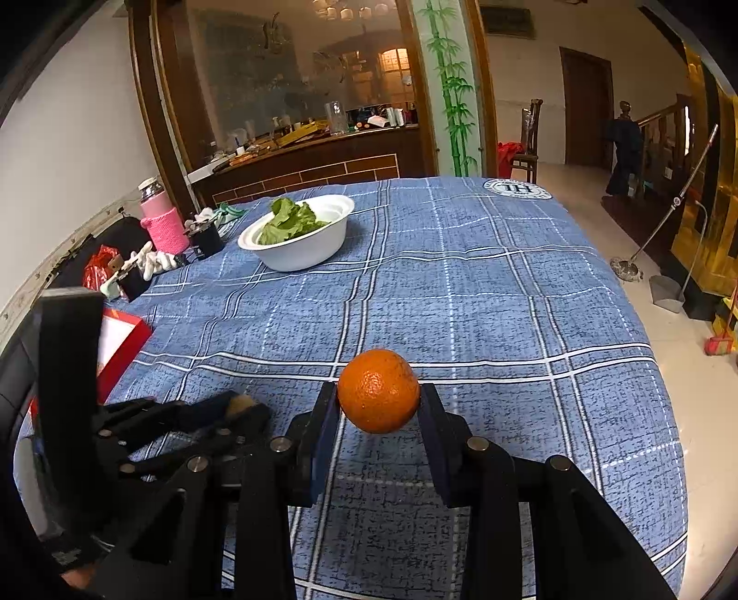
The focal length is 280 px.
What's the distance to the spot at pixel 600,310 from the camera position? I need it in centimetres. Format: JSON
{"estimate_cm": 19.0}
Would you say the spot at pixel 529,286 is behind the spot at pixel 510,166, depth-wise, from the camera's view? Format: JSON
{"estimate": false}
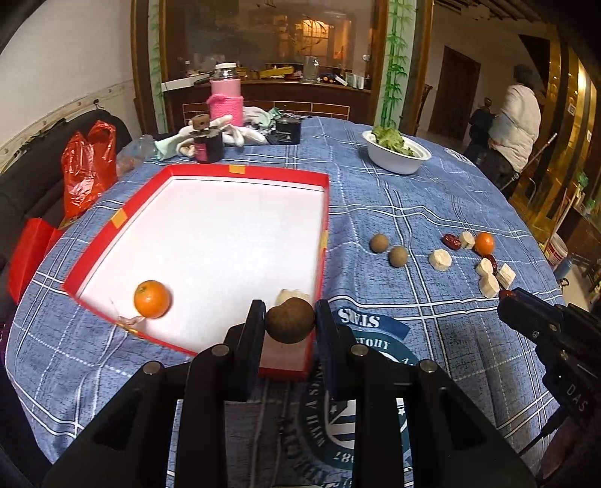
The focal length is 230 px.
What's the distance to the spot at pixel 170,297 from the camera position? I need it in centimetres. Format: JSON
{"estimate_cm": 19.2}
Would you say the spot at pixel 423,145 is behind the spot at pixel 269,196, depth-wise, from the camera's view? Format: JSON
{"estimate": true}
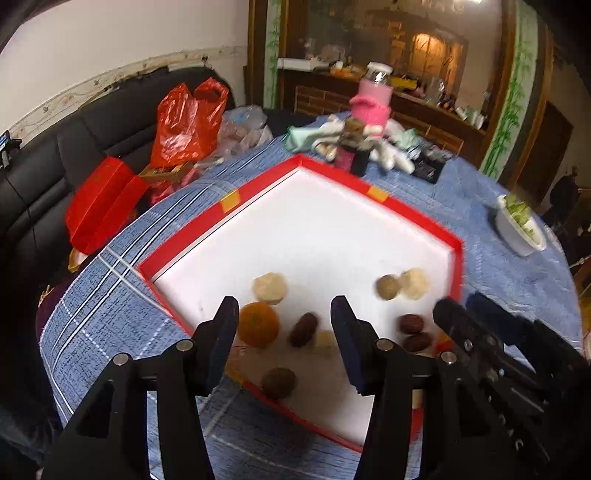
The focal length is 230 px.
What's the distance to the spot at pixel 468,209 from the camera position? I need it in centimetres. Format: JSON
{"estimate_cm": 31.9}
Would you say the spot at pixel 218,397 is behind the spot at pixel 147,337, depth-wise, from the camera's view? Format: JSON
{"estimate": false}
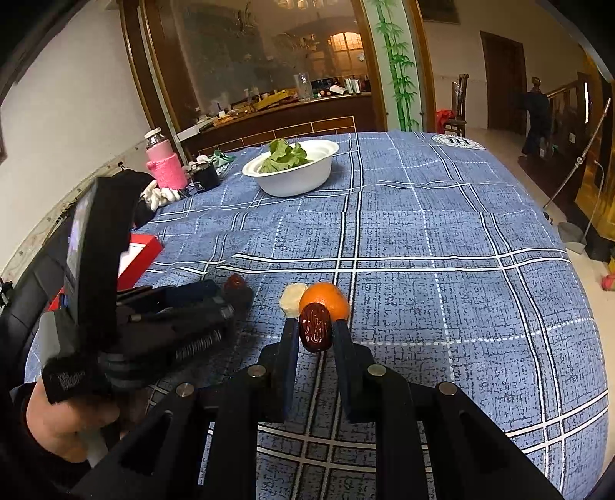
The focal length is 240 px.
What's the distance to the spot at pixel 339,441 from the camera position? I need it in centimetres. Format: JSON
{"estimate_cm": 10.9}
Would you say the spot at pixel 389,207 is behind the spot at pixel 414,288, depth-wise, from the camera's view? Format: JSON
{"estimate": true}
